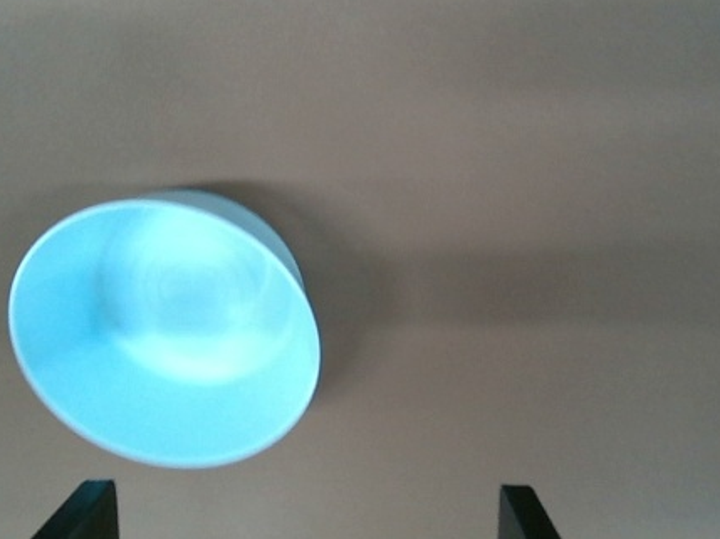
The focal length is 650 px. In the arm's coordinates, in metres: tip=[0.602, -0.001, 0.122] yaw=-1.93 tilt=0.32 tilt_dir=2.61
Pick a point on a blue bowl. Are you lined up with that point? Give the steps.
Blue bowl: at (163, 331)
Where the gripper would land: (344, 280)
Gap right in the image: about -0.081 m
Gap up in the image: about -0.025 m
Image right, in the arm's axes = (cos(yaw), sin(yaw)) = (cos(-1.93), sin(-1.93)) = (-0.352, -0.936)
Image up, in the arm's axes = (-sin(yaw), cos(yaw)) = (0.936, -0.352)
Move = gap right * image right + gap up * image up = -0.081 * (-0.352, -0.936) + (-0.025) * (0.936, -0.352) = (0.005, 0.085) m
Target = tip + move = (0.602, -0.001) + (0.005, 0.085) = (0.607, 0.084) m
Distance to move = sqrt(0.005^2 + 0.085^2) = 0.085 m
Lined up (within 0.02 m)? 0.085 >= 0.02, so no
